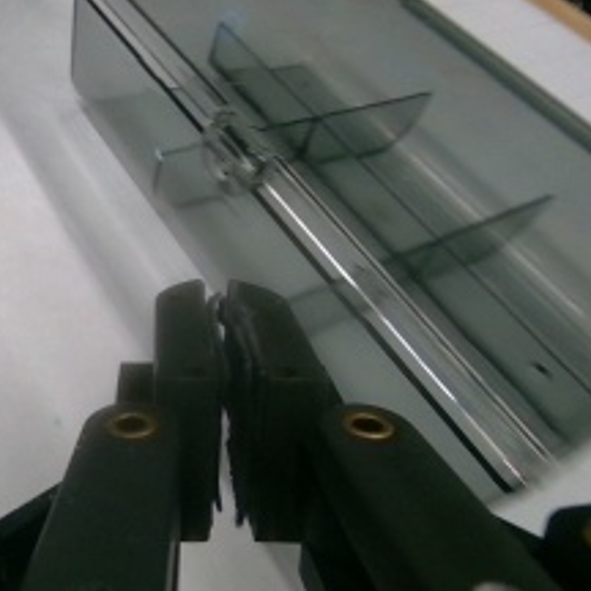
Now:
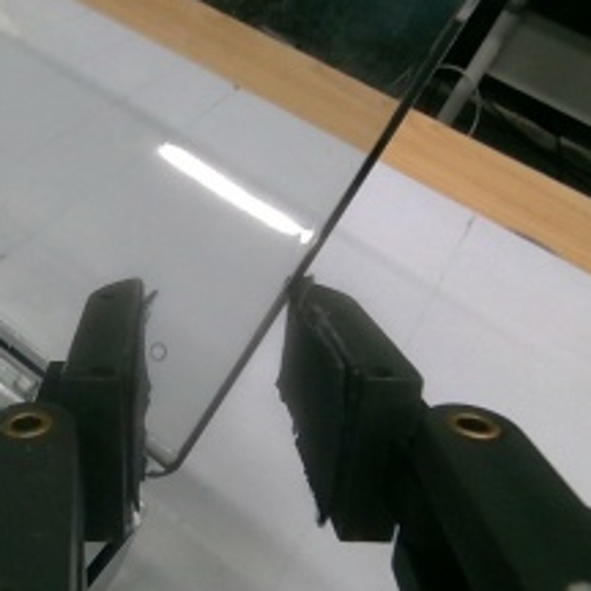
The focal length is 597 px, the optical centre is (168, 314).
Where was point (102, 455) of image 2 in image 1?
on the gripper
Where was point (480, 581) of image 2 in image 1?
on the gripper
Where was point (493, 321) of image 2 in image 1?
out of view
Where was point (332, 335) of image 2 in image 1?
on the gripper
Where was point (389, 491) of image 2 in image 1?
on the gripper
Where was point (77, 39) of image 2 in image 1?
[548, 39]
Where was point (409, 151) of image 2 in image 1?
out of view
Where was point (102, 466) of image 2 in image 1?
on the gripper
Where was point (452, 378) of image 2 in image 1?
out of view
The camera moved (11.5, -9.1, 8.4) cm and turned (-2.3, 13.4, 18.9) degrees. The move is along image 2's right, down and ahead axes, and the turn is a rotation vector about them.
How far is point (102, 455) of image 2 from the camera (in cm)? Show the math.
Match in image 1: it moves with the camera, so can't triangulate
Estimated depth ≈ 7.5 cm
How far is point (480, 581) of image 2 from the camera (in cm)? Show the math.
Match in image 1: it moves with the camera, so can't triangulate
Estimated depth ≈ 5.3 cm
